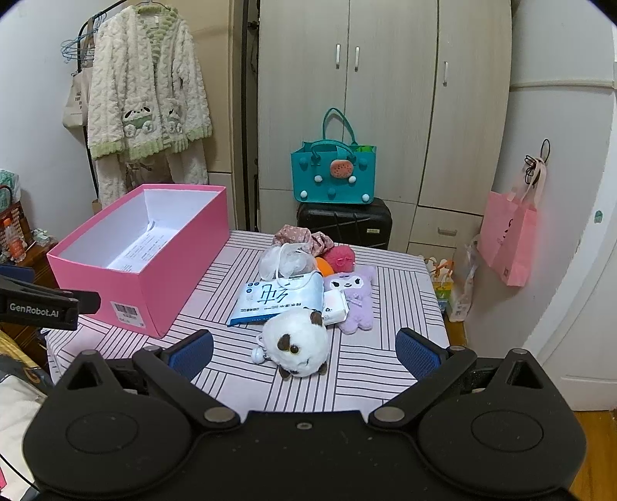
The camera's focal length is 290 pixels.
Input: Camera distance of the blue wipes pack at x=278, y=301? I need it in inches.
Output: It's about 14.4 inches away.
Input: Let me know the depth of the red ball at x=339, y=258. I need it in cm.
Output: It's about 45.7 centimetres away.
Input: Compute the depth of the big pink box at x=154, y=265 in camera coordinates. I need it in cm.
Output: Roughly 30.3 centimetres.
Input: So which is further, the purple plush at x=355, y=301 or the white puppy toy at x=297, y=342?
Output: The purple plush, I'd say.
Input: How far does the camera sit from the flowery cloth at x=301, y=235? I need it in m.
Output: It's roughly 0.452 metres from the lens.
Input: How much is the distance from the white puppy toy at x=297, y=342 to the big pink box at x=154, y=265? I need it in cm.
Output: Best guess: 18.6 centimetres.
